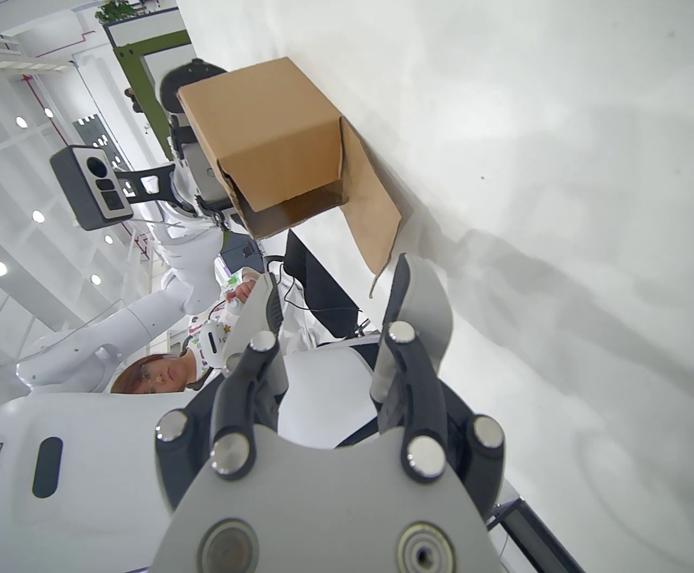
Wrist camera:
What distance is the point at column 108, row 12 from the camera at?
Answer:
3.454 m.
Does the camera see the point at column 317, row 107 from a shorter distance than the point at column 73, row 89? Write 1 for yes and 0 for no.
Answer:
1
Work out how far the point at column 275, row 376 is from the point at column 73, row 89.
Answer:
8.052 m.
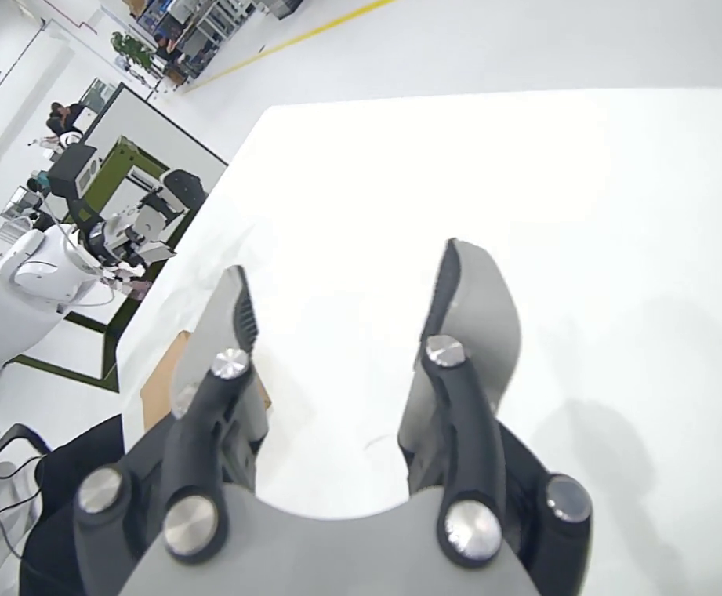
What distance is the point at column 596, row 49 from the camera at?
Answer:
1.047 m.
Does the camera see the point at column 686, row 215 from a shorter distance than the point at column 334, row 249? Write 1 for yes and 0 for no.
Answer:
1
Work out how far the point at column 477, row 339 is from the point at column 458, row 59.
Answer:
1.768 m.
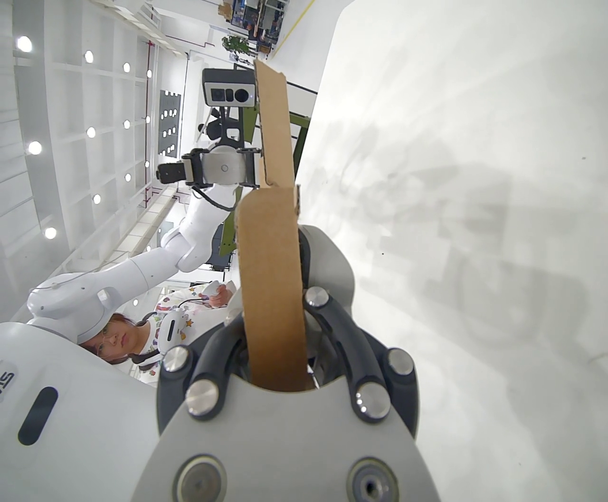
What distance is the point at column 99, row 275 from the camera at?
Answer:
0.470 m.
Does the camera see the point at column 188, row 100 from a shorter distance than the point at column 433, row 368? Write 1 for yes and 0 for no.
Answer:
0
Work out how far the point at column 521, row 283 is from the point at column 500, row 326.
Answer:
0.035 m.
